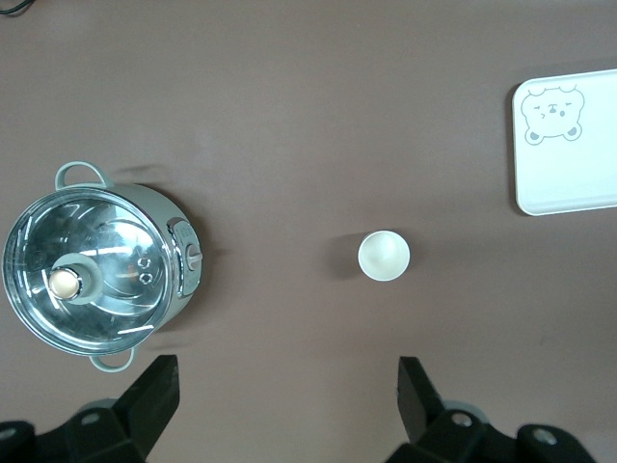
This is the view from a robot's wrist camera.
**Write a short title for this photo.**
Tabletop seen between gripper fingers

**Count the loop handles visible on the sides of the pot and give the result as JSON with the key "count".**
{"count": 2}

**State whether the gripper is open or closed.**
The gripper is open, with a wide gap between its two black fingers.

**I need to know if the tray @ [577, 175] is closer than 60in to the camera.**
yes

